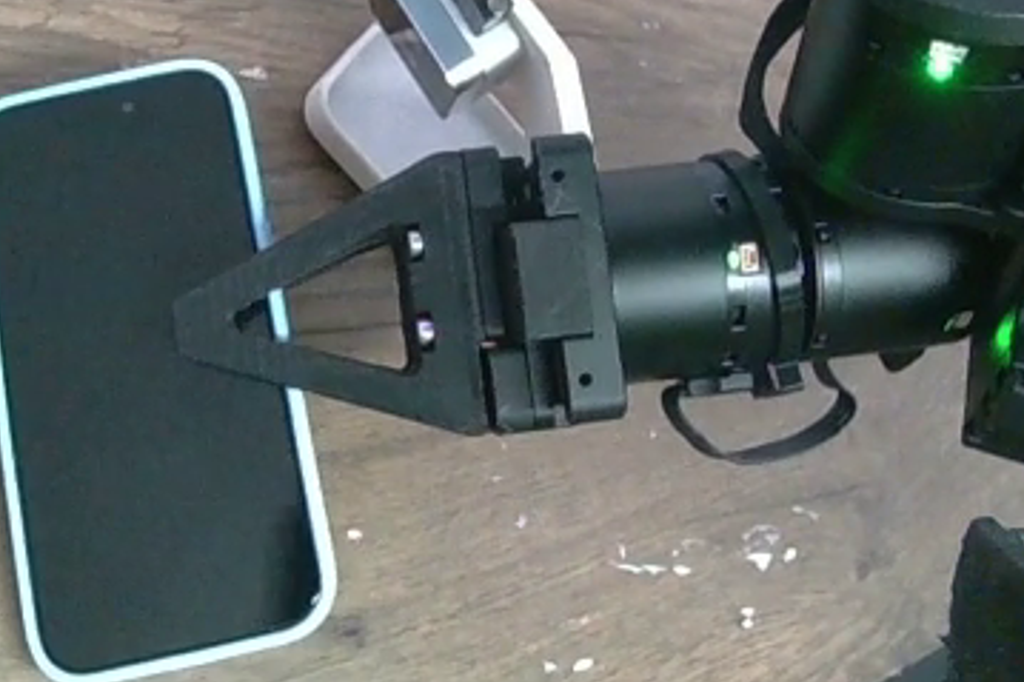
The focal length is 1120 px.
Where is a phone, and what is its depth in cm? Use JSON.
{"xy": [166, 515], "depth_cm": 28.7}
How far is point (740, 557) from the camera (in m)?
0.444
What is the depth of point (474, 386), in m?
0.255
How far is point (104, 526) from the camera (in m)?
0.281
